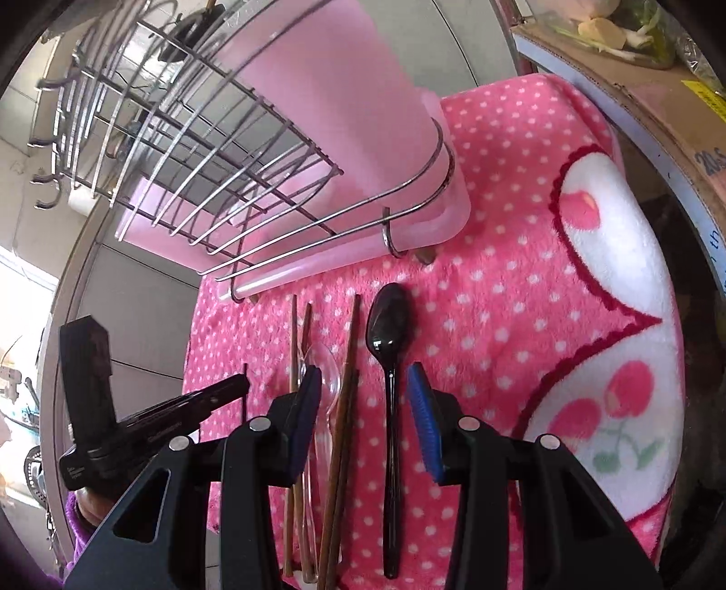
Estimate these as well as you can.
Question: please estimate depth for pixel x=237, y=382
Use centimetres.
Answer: 21

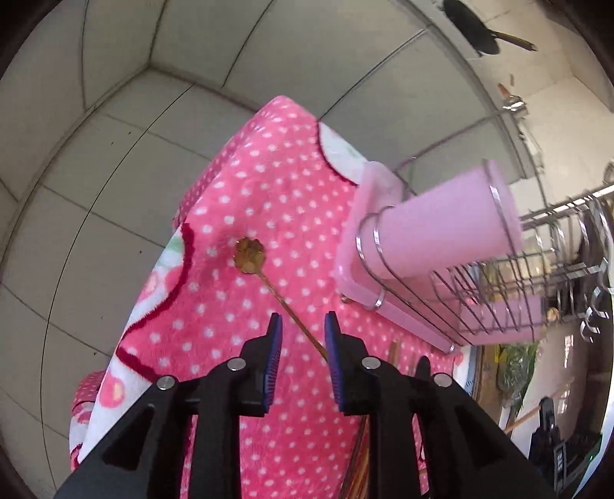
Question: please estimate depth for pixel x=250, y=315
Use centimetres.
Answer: 17

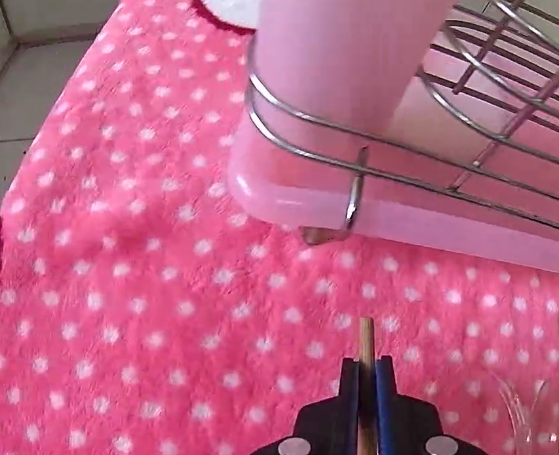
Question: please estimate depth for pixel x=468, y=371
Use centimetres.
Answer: 16

